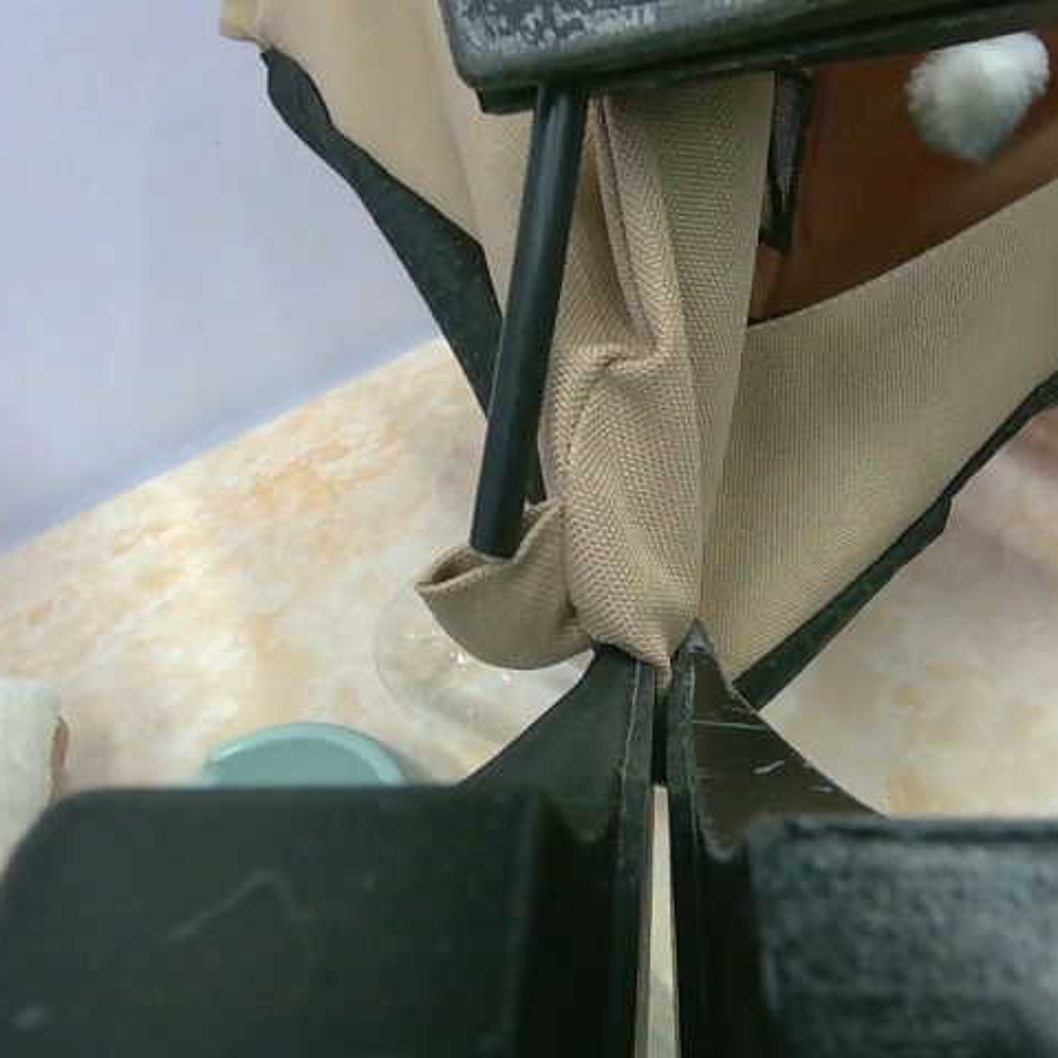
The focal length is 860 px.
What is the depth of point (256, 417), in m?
0.663
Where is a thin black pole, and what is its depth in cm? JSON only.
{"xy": [558, 137], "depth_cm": 9.5}
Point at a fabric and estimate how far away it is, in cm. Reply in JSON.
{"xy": [691, 486], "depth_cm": 11.8}
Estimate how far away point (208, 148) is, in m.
0.565
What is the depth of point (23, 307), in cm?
54.3
